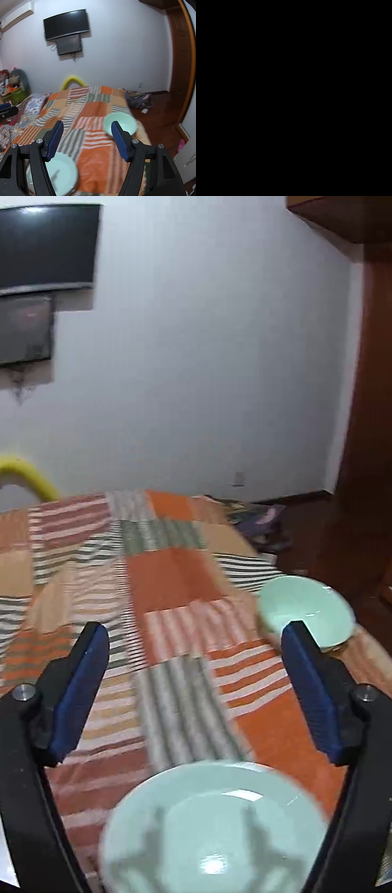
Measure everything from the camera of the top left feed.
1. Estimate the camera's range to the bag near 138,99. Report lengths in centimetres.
139.6 centimetres
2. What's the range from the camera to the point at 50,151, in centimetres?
6.5 centimetres
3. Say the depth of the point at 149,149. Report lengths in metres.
0.071 metres
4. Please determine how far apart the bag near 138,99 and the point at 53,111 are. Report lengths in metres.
1.225 metres
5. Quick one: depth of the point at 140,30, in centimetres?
122.9 centimetres
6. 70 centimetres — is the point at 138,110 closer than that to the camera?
no
